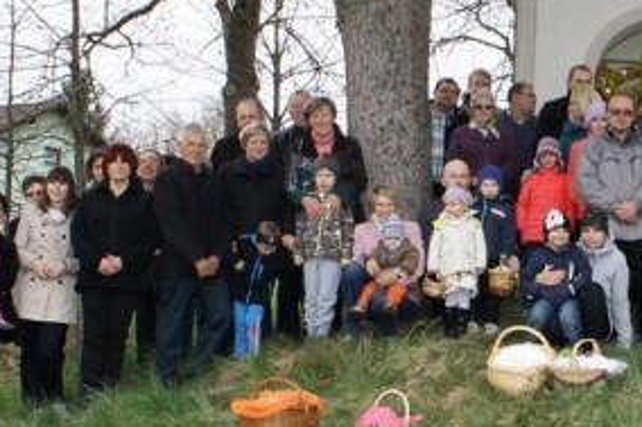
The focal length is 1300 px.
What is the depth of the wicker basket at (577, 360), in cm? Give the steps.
Opposite edges: (547, 370), (606, 370)
Real span ≈ 30.4 cm
Apparent span = 606 − 547 = 59 px
Distance from the camera = focal length × real span / apparent span = 1300 × 30.4 / 59 = 669.8 cm
